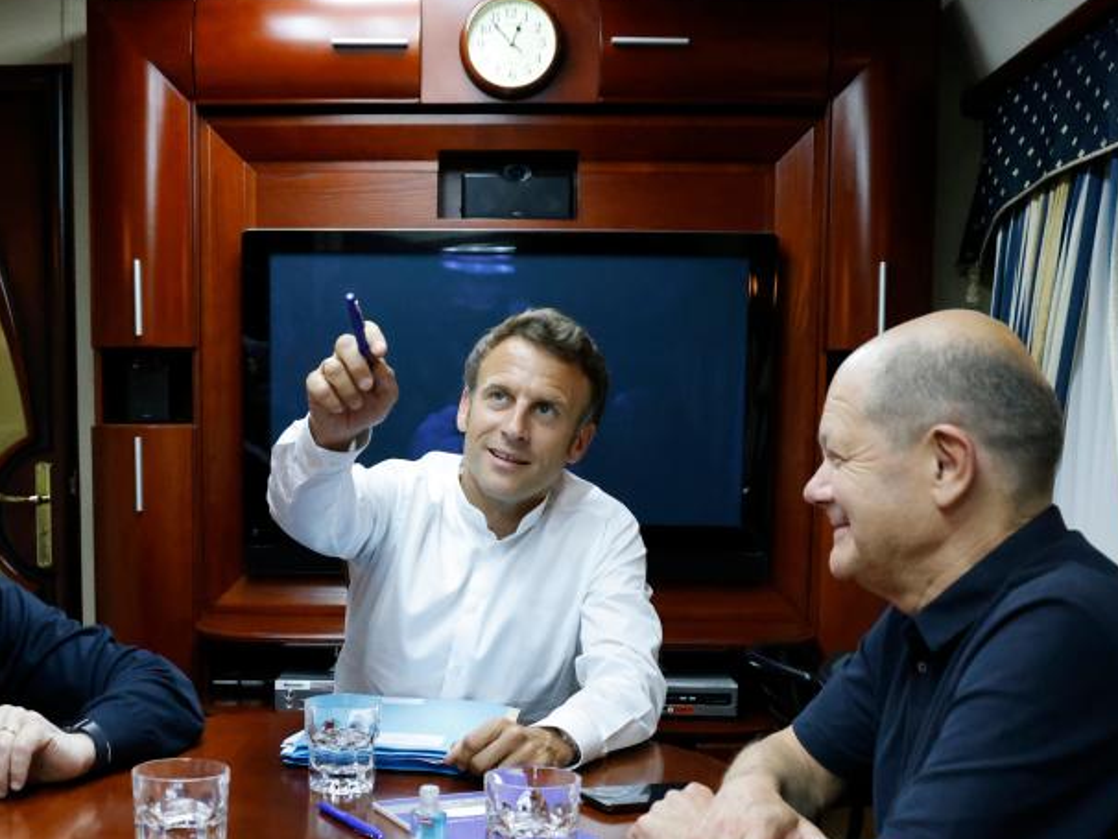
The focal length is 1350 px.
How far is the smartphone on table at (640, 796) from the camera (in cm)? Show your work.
Edge pixels: (580, 795), (682, 789)
Actual size ≈ 11.4 cm
Apparent size = √((682 - 580)² + (795 - 789)²) = 102 px
Depth = focal length × actual size / apparent size = 1350 × 11.4 / 102 = 150.9 cm
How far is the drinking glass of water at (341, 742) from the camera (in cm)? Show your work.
Edge pixels: (340, 693), (340, 803)
Actual size ≈ 12.4 cm
Apparent size = 803 - 693 = 110 px
Depth = focal length × actual size / apparent size = 1350 × 12.4 / 110 = 152.2 cm
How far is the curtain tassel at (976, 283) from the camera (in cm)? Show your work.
Edge pixels: (979, 260), (977, 310)
Actual size ≈ 13.6 cm
Apparent size = √((979 - 977)² + (310 - 260)²) = 50 px
Depth = focal length × actual size / apparent size = 1350 × 13.6 / 50 = 367.2 cm
